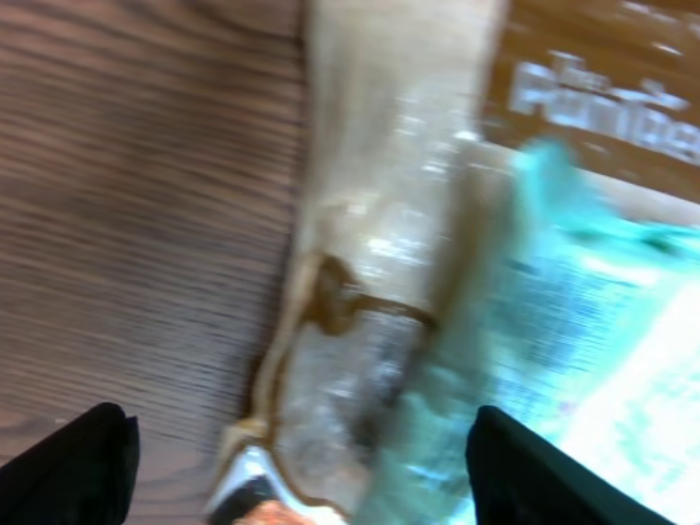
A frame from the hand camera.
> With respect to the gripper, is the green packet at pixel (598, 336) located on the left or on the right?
That's right.
